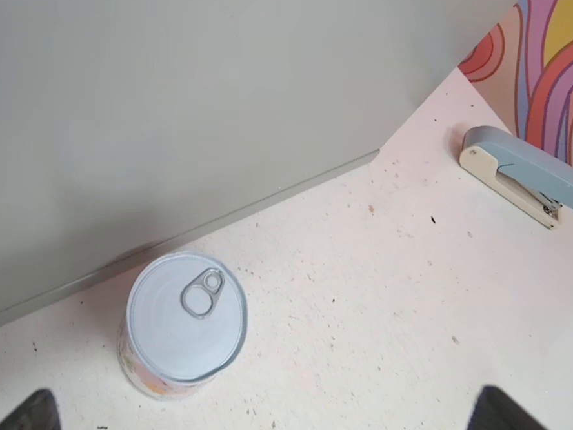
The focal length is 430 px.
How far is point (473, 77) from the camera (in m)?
0.716
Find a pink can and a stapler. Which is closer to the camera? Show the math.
Pink can: at (186, 326), depth: about 26.0 cm
Stapler: at (525, 179), depth: about 51.4 cm
Comparison: 26.0 < 51.4
Answer: pink can
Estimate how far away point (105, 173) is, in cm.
20.0
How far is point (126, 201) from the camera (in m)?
0.238
